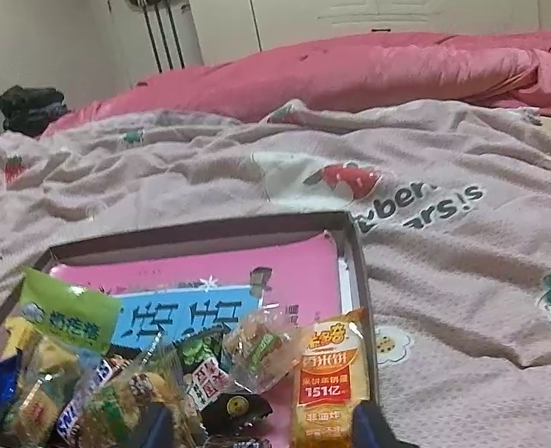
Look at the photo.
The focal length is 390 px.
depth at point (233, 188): 44.4 cm
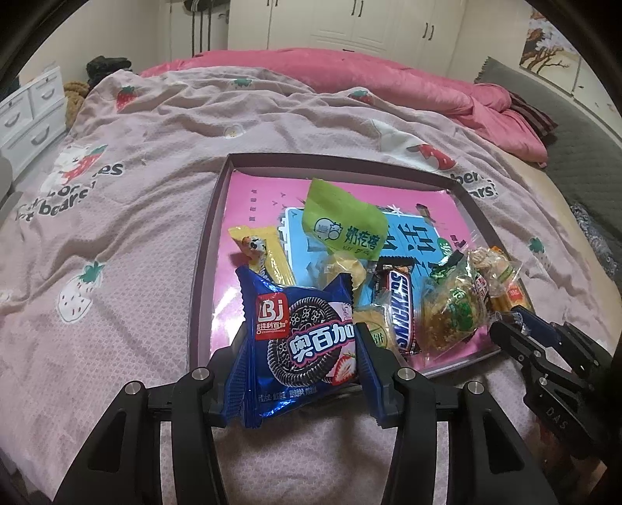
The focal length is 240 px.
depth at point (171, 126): 27.2 cm
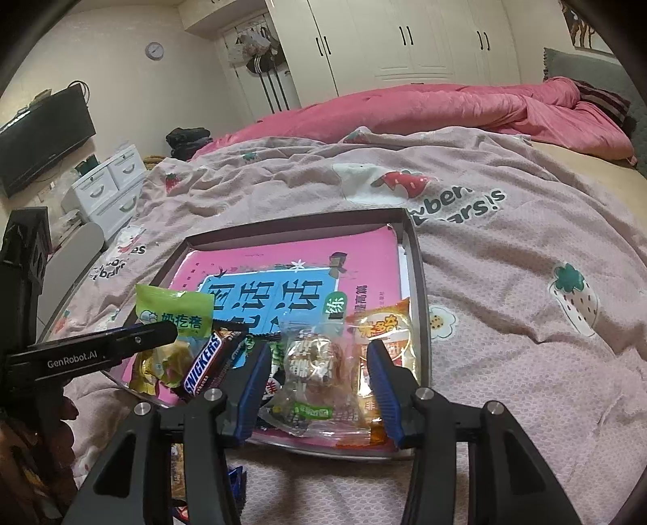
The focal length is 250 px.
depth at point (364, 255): 24.2 cm
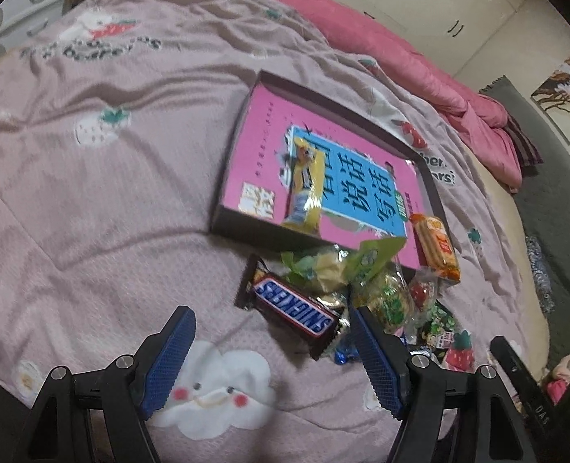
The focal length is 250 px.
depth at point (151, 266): 14.9 cm
